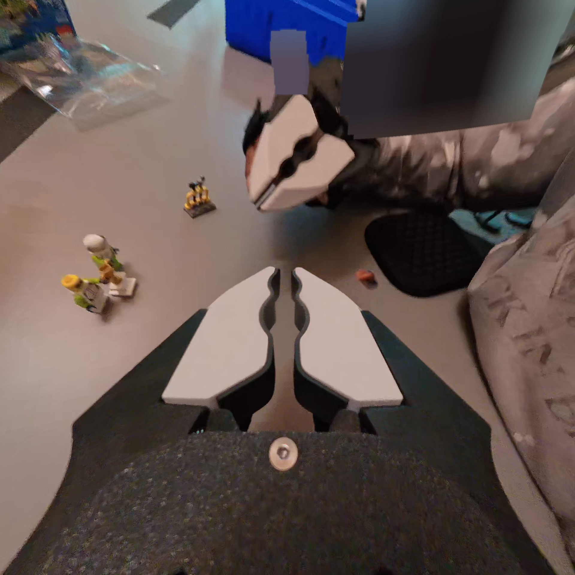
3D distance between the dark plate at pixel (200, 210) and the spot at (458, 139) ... 0.35 m
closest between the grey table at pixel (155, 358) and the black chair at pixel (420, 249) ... the grey table
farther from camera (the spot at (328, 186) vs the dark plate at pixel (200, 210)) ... the dark plate at pixel (200, 210)
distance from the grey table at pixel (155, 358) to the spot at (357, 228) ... 0.32 m
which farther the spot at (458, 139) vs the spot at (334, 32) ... the spot at (334, 32)
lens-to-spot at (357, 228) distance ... 0.34 m
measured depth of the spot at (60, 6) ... 0.30 m
